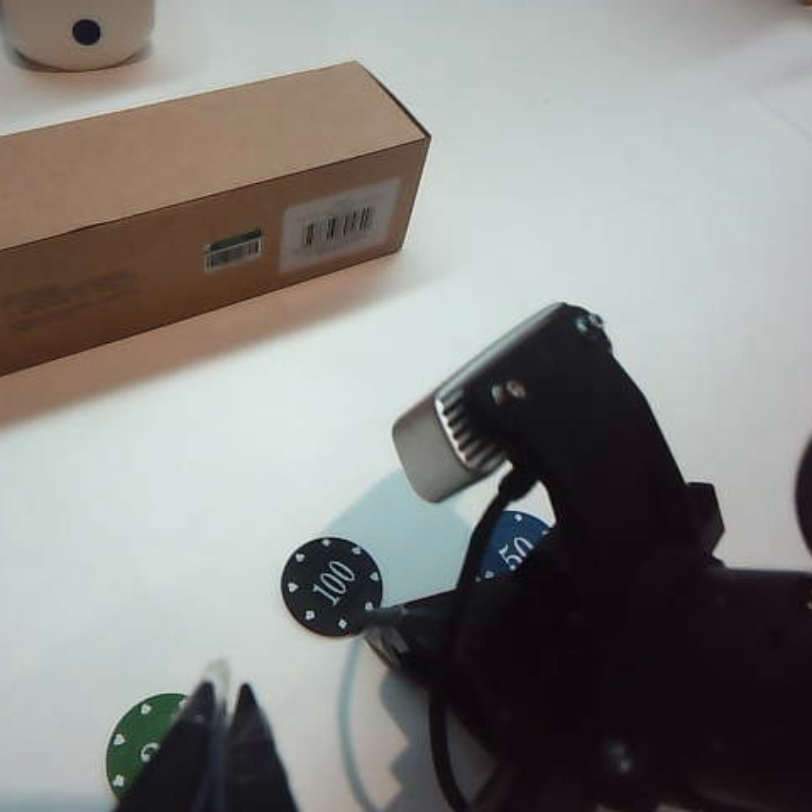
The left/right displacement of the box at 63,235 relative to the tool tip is 3.2 inches to the left.
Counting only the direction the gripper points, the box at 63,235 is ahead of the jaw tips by 8.7 inches.
